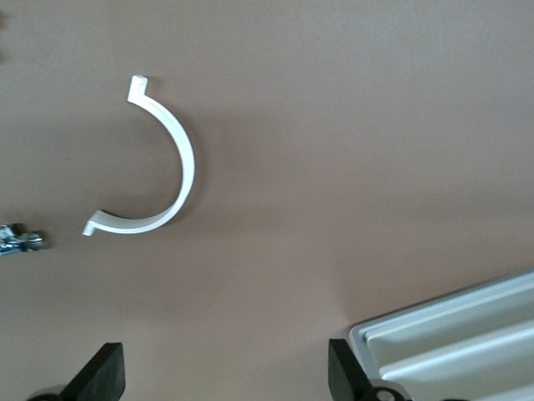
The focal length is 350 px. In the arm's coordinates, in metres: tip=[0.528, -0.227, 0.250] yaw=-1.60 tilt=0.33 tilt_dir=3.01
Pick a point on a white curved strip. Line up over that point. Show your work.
White curved strip: pixel (105, 222)
Spot straight below the gripper: (248, 181)
Gap right in the image ~ -0.168 m
Gap up in the image ~ -0.044 m
Image right, in the arm's axes = (cos(yaw), sin(yaw)) = (cos(-1.60), sin(-1.60)) = (-0.029, -1.000)
Image up, in the arm's axes = (-sin(yaw), cos(yaw)) = (1.000, -0.029)
Move = gap right * image right + gap up * image up = -0.168 * (-0.029, -1.000) + (-0.044) * (1.000, -0.029) = (-0.039, 0.169) m
Goal = tip + move = (0.528, -0.227) + (-0.039, 0.169) = (0.489, -0.058) m
Length of the move = sqrt((-0.039)**2 + 0.169**2) = 0.173 m
Lined up already (within 0.02 m)? 0.173 >= 0.02, so no
